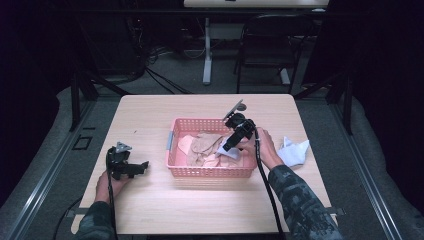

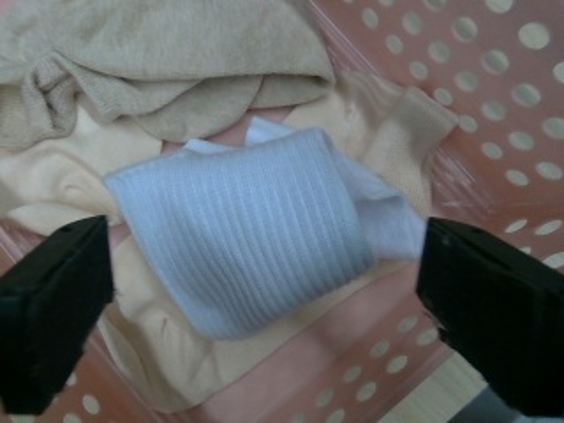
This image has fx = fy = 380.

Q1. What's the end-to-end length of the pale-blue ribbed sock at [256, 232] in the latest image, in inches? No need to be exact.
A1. 3 in end to end.

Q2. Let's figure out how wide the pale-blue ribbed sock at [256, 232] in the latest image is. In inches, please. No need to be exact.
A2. roughly 2 in

